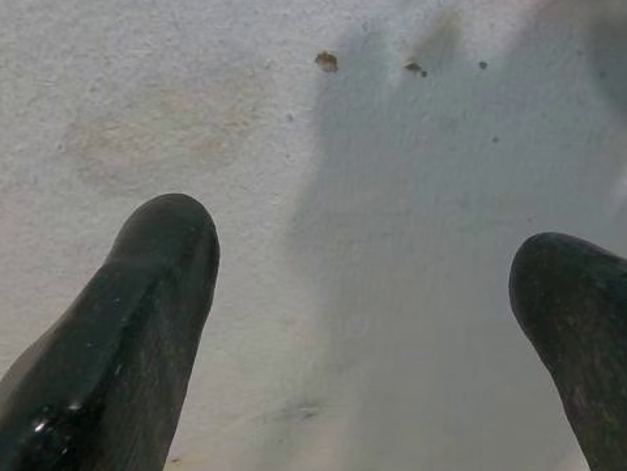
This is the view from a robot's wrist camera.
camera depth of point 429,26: 19.8 cm
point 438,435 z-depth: 33.4 cm
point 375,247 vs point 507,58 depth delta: 4.1 cm
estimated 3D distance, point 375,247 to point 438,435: 15.4 cm
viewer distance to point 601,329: 7.5 cm
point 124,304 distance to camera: 6.8 cm
